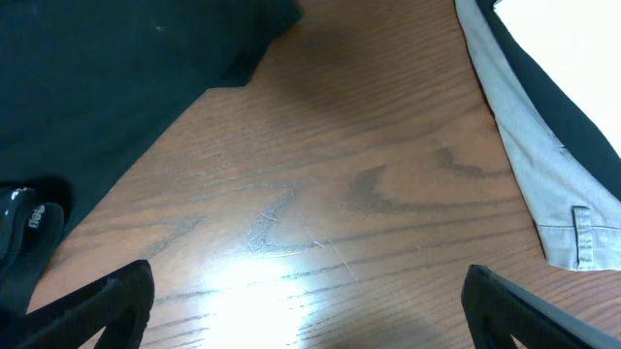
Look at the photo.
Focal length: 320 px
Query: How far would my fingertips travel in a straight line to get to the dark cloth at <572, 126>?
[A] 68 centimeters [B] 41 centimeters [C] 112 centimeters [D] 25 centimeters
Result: D
